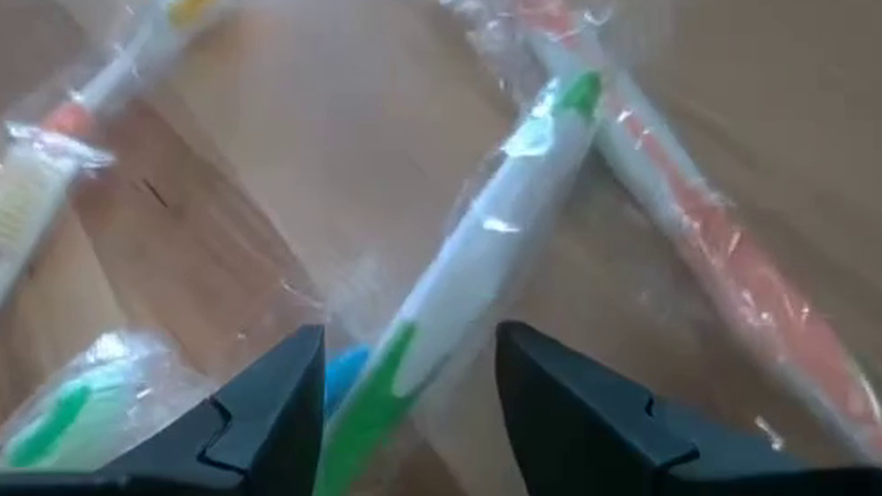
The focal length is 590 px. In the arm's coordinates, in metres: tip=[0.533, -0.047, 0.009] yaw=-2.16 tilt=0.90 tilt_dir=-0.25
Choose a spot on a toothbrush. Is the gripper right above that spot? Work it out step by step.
Toothbrush: pixel (455, 291)
Where the gripper would land: (420, 342)
Error right in the image ≈ 0.008 m
Error up in the image ≈ 0.008 m
Image right, in the arm's axes = (cos(yaw), sin(yaw)) = (cos(-2.16), sin(-2.16)) = (-0.556, -0.831)
Image up, in the arm's axes = (-sin(yaw), cos(yaw)) = (0.831, -0.556)
Move = error right × image right + error up × image up = 0.008 × (-0.556, -0.831) + 0.008 × (0.831, -0.556) = (0.002, -0.011) m
Target = tip + move = (0.533, -0.047) + (0.002, -0.011) = (0.535, -0.058) m
Length of the move = √(0.002² + (-0.011)²) = 0.011 m
Lined up (within 0.02 m)? 0.011 < 0.02, so yes
